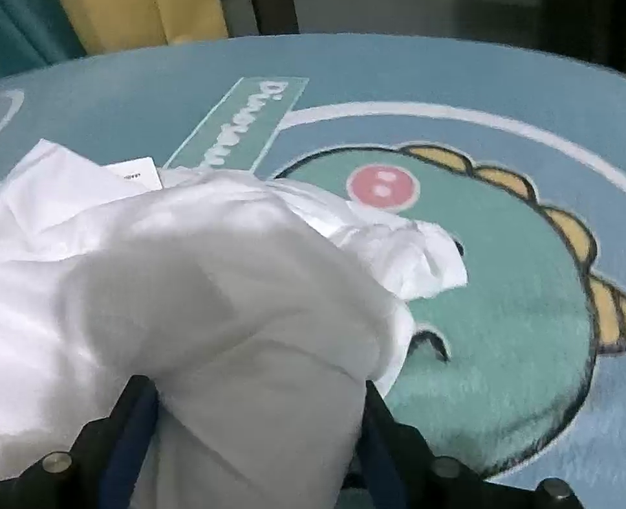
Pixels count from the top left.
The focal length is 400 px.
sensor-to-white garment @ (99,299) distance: 14 cm
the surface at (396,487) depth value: 7 cm
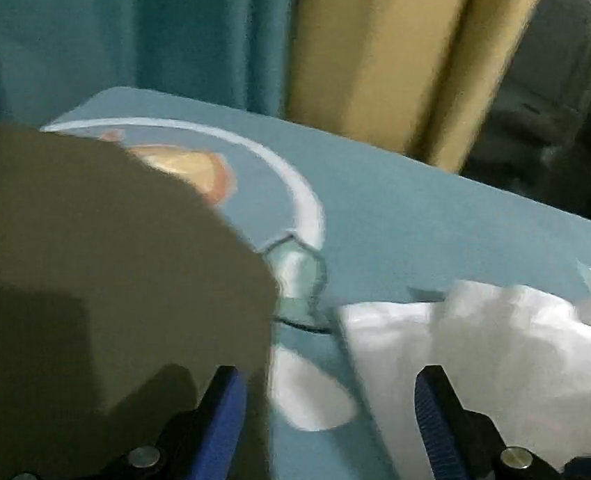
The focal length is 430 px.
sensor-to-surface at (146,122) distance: 42 cm
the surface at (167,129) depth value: 42 cm
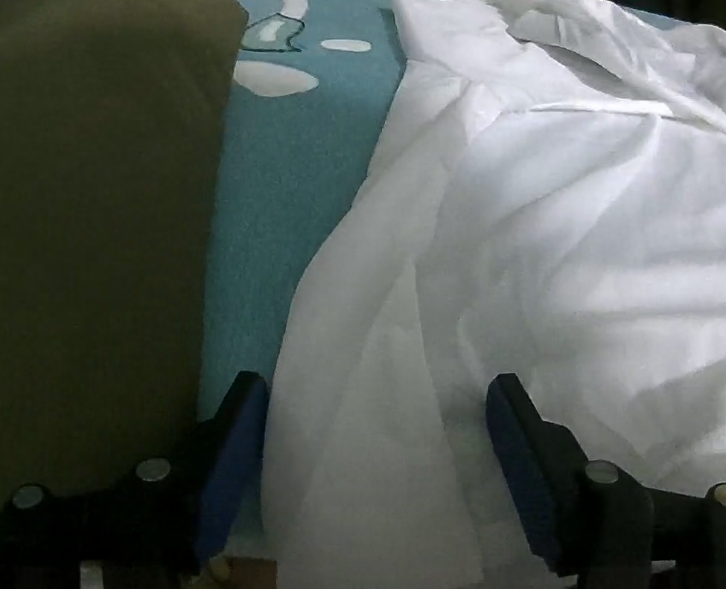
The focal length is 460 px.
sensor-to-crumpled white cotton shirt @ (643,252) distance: 15 cm
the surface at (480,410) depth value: 12 cm
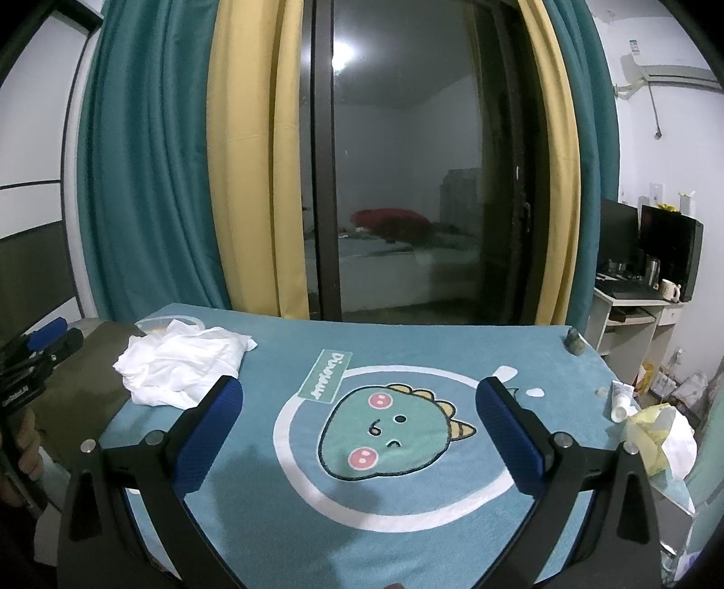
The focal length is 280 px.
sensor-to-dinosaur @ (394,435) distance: 33 cm
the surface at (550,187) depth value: 77 cm
